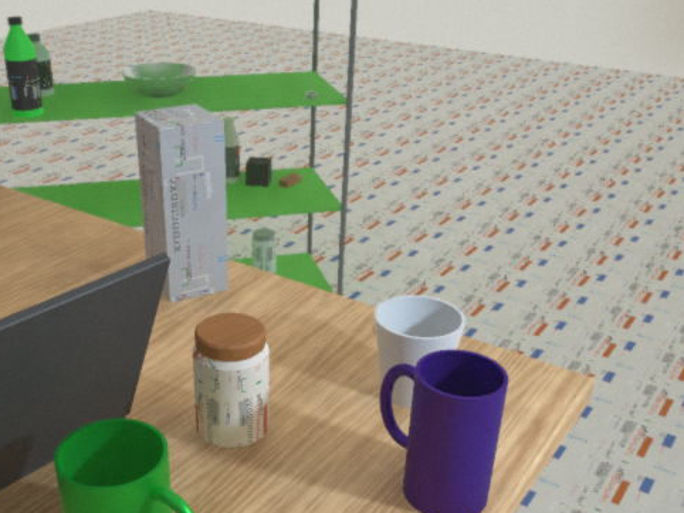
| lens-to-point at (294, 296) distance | 92.7 cm |
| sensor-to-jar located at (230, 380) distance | 63.7 cm |
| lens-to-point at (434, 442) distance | 58.6 cm |
